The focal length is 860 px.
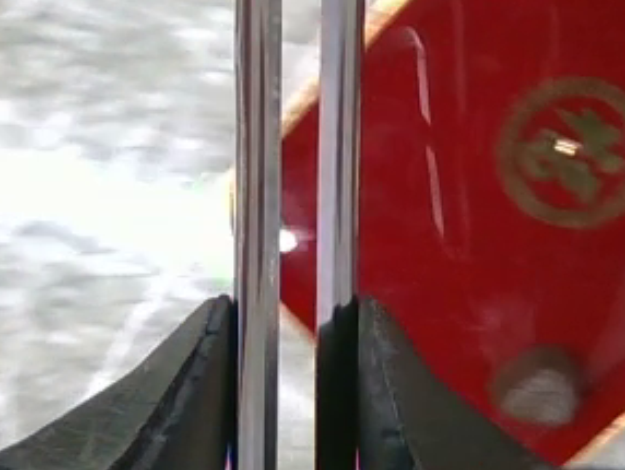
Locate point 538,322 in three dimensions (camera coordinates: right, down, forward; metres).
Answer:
(0.087, 0.033, 0.330)

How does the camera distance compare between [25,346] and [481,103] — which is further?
[25,346]

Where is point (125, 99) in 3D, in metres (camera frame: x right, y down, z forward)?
(-0.075, -0.055, 0.347)

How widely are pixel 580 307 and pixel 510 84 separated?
0.09 meters

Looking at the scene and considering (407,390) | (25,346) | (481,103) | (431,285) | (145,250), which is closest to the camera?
(407,390)

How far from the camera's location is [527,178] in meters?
0.32

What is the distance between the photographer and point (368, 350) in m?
0.12

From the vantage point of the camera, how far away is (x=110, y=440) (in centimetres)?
8.6

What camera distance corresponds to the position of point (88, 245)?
367 millimetres

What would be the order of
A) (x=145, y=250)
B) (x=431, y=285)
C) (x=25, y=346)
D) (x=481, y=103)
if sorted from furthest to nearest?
1. (x=25, y=346)
2. (x=145, y=250)
3. (x=431, y=285)
4. (x=481, y=103)

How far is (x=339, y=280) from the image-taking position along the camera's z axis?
152 mm

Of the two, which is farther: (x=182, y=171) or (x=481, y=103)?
(x=182, y=171)

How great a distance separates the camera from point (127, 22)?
34.0 cm

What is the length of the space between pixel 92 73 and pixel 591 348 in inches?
8.85

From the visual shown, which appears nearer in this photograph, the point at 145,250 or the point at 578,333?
the point at 578,333

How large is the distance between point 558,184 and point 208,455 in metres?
0.23

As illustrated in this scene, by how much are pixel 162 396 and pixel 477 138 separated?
24.0 cm

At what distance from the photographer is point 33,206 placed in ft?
1.21

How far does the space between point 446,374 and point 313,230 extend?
0.257 feet

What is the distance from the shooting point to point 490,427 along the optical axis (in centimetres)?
9.0

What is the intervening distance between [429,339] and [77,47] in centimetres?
18.4

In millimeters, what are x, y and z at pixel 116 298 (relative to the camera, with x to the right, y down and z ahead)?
(-83, 27, 369)

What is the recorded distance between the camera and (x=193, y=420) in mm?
105
